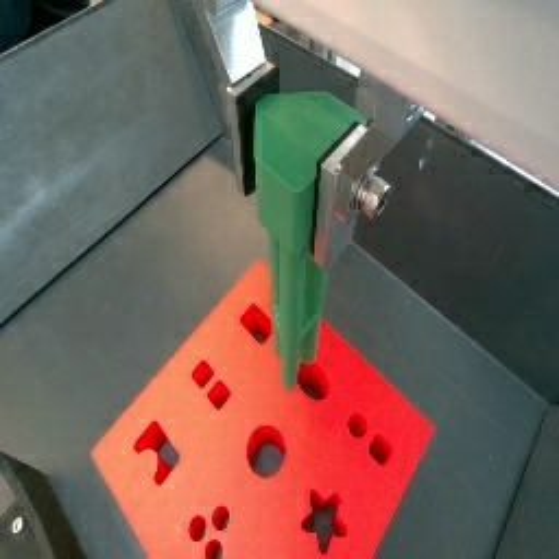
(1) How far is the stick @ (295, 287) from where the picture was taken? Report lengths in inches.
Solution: 6
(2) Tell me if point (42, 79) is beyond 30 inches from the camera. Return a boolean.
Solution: false
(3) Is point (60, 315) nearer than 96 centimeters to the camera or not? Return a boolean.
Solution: true
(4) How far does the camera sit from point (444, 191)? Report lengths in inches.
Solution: 13
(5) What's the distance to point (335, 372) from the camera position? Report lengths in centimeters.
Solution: 34
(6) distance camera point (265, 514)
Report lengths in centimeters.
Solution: 29
